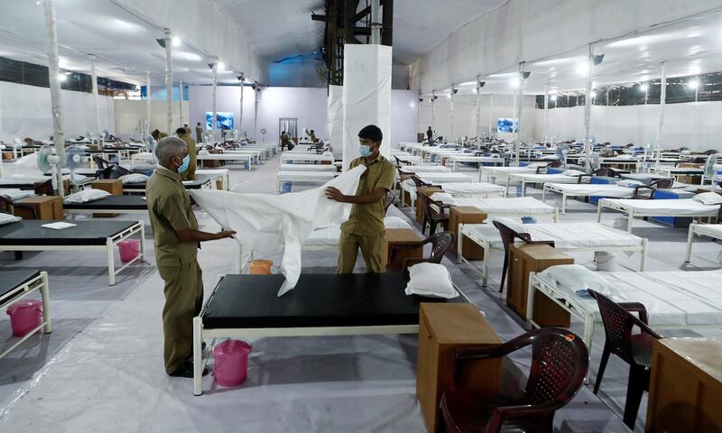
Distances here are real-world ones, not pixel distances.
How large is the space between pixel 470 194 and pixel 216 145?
13.4m

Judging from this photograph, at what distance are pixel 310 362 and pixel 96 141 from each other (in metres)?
19.6

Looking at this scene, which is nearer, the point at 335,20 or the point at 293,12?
the point at 335,20

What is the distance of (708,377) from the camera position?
2115 millimetres

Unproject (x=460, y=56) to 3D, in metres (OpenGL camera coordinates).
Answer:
(3.95, 6.35, -19.31)

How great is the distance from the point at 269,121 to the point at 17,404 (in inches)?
1023

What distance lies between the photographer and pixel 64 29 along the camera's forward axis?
40.3ft

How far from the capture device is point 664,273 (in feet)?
13.5

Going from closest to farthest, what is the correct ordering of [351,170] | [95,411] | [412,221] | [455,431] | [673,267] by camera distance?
[455,431]
[95,411]
[351,170]
[673,267]
[412,221]

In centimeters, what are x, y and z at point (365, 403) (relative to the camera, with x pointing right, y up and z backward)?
(3, -119, -309)

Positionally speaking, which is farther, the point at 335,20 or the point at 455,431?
the point at 335,20

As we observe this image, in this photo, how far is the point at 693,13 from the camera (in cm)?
800

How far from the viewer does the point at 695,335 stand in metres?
4.16

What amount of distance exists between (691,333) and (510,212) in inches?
124

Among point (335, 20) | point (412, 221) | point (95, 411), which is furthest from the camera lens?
point (335, 20)

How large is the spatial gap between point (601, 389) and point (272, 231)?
2572 mm

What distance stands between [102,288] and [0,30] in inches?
447

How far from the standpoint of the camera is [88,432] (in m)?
2.75

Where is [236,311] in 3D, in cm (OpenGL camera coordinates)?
(-82, -63, -321)

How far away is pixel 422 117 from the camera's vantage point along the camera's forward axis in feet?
95.3

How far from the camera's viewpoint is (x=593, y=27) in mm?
10484

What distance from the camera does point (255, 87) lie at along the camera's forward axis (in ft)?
85.2

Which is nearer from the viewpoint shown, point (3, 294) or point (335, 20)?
point (3, 294)
